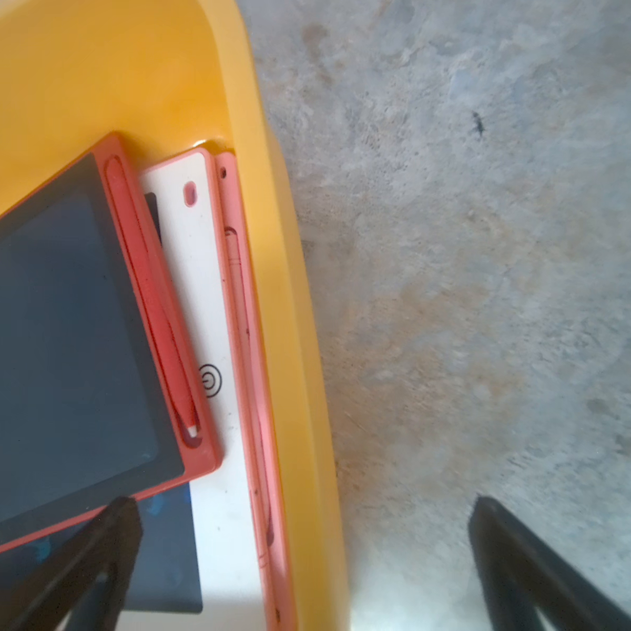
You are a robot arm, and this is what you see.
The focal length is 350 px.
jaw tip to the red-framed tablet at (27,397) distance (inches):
5.6
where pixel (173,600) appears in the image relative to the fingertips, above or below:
below
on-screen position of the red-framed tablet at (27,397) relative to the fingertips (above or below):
above
